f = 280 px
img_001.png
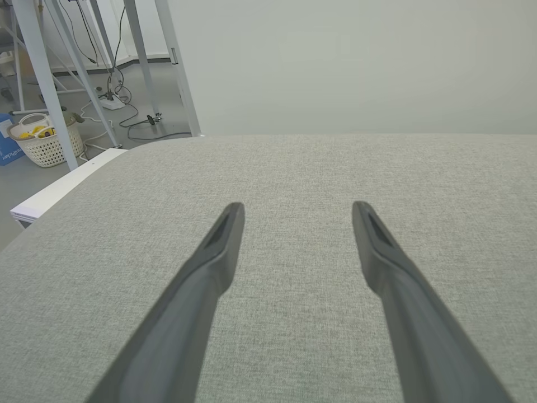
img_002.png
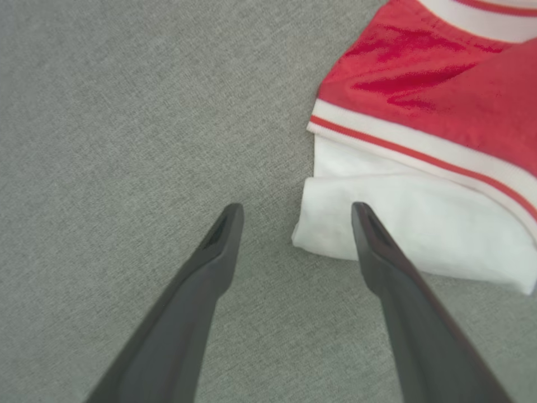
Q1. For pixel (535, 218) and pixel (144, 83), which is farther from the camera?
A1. pixel (144, 83)

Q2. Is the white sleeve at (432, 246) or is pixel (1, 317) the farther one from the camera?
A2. pixel (1, 317)

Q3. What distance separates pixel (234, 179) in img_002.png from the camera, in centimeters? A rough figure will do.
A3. about 15 cm

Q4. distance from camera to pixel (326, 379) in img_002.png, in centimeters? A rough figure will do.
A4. about 16 cm

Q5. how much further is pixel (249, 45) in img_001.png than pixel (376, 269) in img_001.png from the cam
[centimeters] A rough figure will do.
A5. about 49 cm

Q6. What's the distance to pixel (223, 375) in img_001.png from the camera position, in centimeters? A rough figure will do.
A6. about 17 cm

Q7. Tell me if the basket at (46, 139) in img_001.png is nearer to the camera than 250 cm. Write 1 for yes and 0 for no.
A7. 1

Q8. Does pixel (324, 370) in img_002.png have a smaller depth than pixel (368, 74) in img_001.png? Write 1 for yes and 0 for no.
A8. 1

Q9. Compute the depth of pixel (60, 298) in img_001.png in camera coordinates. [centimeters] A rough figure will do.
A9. about 22 cm

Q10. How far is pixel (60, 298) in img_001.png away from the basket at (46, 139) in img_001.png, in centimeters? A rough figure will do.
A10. about 122 cm

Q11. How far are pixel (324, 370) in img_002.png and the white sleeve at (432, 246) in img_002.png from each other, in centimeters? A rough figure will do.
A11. about 10 cm

